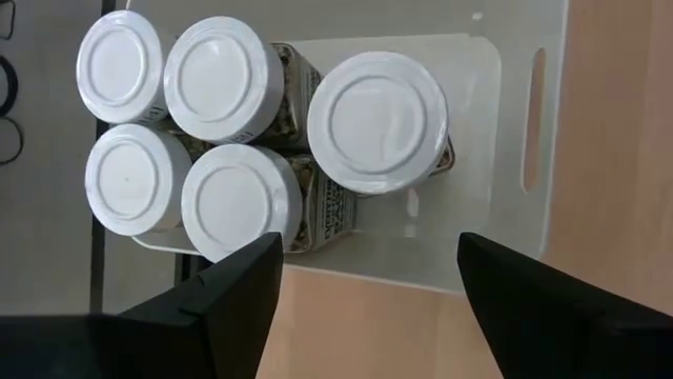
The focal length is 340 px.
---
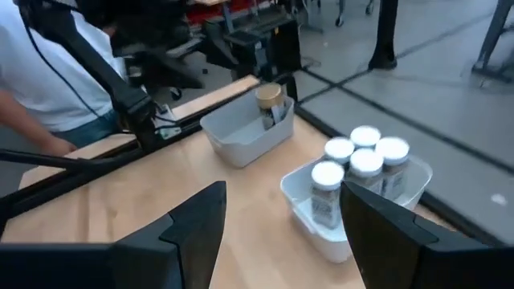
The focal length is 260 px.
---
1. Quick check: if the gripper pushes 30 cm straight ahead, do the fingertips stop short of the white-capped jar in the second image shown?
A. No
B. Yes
A
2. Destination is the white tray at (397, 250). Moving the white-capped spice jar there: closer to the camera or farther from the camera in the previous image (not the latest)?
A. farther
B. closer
A
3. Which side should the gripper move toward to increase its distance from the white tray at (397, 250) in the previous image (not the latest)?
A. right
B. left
B
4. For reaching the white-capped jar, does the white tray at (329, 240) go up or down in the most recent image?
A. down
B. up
B
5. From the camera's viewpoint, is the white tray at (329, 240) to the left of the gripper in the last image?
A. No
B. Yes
A
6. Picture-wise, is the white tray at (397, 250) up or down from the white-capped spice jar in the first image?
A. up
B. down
B
